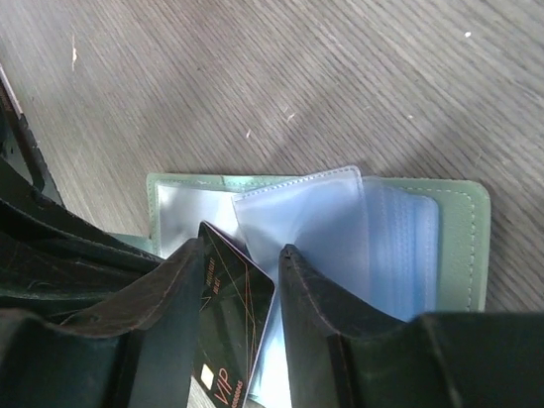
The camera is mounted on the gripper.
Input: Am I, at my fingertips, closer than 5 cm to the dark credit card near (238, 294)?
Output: Yep.
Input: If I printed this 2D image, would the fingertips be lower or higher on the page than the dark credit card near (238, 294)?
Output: Higher.
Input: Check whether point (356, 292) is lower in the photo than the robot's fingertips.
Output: Yep.
